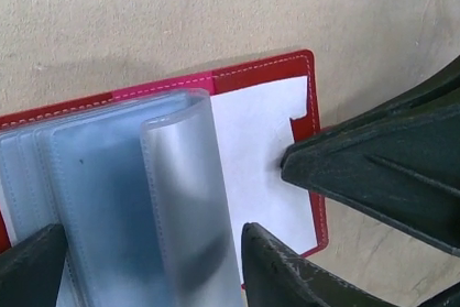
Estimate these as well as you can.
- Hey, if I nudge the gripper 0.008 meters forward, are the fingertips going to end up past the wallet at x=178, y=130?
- No
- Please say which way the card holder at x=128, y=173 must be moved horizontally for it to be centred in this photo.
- Right
